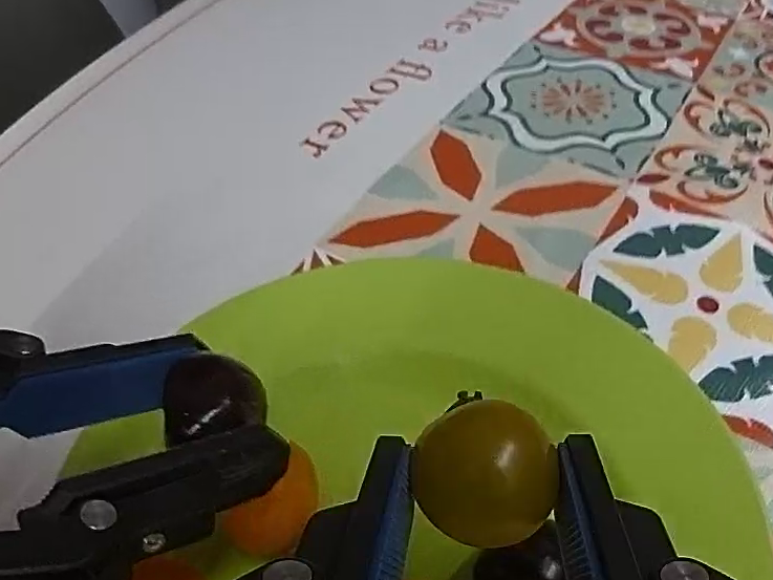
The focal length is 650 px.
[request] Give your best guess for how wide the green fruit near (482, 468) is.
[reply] 3 cm
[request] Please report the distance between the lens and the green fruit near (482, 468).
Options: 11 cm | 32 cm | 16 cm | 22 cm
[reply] 11 cm
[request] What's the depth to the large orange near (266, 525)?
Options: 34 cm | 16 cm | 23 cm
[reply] 16 cm
